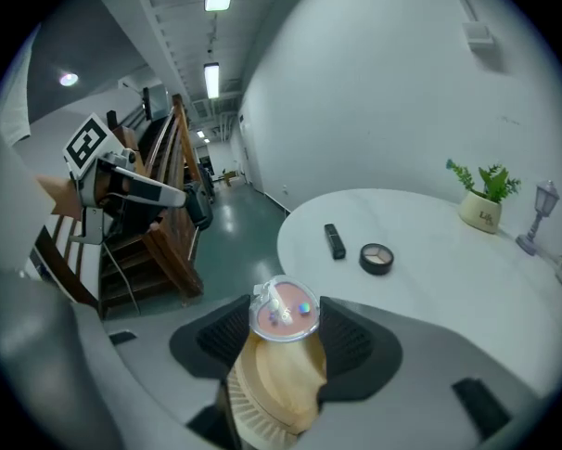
please estimate depth for the point at (206, 116)
~3.3 meters
Not the pixel distance, the real one: how far is the round pink blush compact seen at (284, 311) from the point at (281, 110)?
~1.7 meters
Estimate how far the point at (212, 133) lies from the point at (325, 114) in the physical scene.
~4.6 meters
In terms of depth, which comes first from the camera: the round pink blush compact seen at (284, 311) or the point at (246, 215)?
the round pink blush compact seen at (284, 311)
Depth reading at the point at (325, 114)?
~0.8 meters
Report the depth value at the point at (266, 136).
~1.9 meters
Is it the case that the point at (333, 189) lies farther from the camera than the point at (212, 133)? True or false?
false
